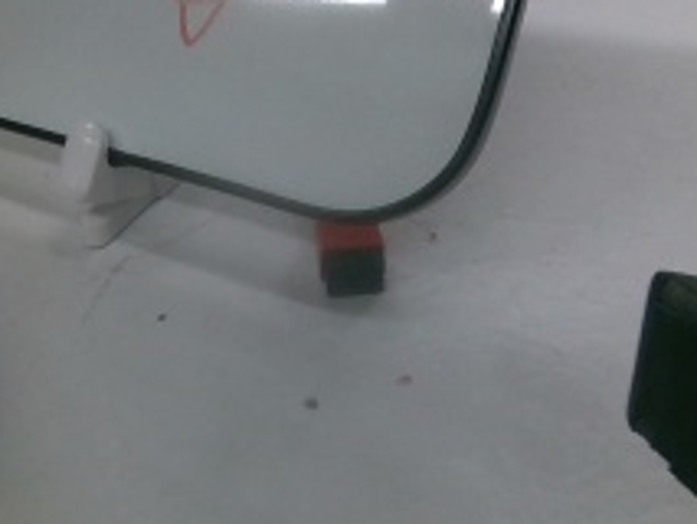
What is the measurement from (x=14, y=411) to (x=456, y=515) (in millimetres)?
100

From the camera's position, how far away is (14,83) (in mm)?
195

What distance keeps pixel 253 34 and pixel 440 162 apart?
0.185 feet

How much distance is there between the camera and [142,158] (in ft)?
0.60

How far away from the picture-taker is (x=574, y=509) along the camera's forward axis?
14.7 cm

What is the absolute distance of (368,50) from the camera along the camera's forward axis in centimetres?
16.4

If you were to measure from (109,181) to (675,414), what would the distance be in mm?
148

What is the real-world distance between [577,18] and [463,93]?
0.554 feet

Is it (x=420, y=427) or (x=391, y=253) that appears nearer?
(x=420, y=427)

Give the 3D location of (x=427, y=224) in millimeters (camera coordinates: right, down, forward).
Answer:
(21, -11, 208)

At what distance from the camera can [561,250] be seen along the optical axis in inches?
7.92

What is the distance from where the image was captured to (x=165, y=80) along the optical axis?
180 mm

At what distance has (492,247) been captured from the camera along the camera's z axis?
20.1 cm

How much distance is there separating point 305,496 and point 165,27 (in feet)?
0.40

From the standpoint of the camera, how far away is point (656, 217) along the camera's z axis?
0.693 ft

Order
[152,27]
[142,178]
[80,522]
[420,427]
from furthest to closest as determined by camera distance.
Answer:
[142,178] → [152,27] → [420,427] → [80,522]

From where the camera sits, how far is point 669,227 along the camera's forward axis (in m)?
0.21

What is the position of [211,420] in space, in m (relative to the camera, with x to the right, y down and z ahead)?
(-0.031, 0.036, 0.158)

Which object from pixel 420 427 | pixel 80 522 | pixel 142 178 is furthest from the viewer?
pixel 142 178

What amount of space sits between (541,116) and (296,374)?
134mm

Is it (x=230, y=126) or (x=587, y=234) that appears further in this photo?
(x=587, y=234)

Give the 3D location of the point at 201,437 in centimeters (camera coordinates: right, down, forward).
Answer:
(-3.3, 3.9, 15.5)

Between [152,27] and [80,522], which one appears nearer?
[80,522]
